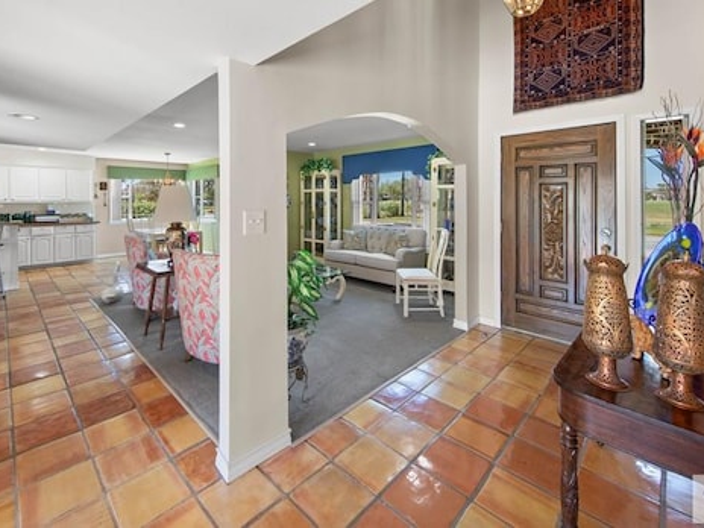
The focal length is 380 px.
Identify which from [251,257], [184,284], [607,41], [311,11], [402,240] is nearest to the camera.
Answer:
[311,11]

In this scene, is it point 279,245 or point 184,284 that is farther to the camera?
point 184,284

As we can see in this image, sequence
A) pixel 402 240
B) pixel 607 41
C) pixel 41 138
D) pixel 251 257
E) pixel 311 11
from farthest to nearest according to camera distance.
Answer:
pixel 402 240 → pixel 41 138 → pixel 607 41 → pixel 251 257 → pixel 311 11

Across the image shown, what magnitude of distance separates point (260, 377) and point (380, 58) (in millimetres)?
2073

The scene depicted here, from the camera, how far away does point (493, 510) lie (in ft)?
5.47

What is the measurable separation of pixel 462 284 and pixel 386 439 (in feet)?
7.37

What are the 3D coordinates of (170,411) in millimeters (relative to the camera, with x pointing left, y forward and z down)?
(1149, 2302, 931)

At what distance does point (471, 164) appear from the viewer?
155 inches

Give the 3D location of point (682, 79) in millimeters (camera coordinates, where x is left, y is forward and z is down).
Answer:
(-2440, 3070, -1377)

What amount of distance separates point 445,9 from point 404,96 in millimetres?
1273

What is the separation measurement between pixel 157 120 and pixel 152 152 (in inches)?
123

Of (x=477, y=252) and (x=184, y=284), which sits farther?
(x=477, y=252)

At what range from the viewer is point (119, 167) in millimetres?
8291

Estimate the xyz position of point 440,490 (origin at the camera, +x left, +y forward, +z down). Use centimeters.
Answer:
(-39, 176, 103)

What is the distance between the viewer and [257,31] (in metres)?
1.48

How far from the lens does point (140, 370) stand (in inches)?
112

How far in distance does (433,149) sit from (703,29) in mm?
3413

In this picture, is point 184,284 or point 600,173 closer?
point 184,284

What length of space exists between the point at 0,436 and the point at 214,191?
8.14 meters

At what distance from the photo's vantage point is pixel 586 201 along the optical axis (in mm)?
3536

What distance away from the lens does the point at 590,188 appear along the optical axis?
351 cm

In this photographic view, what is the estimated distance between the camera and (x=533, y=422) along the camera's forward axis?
7.68ft

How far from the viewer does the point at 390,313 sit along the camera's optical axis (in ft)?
15.0
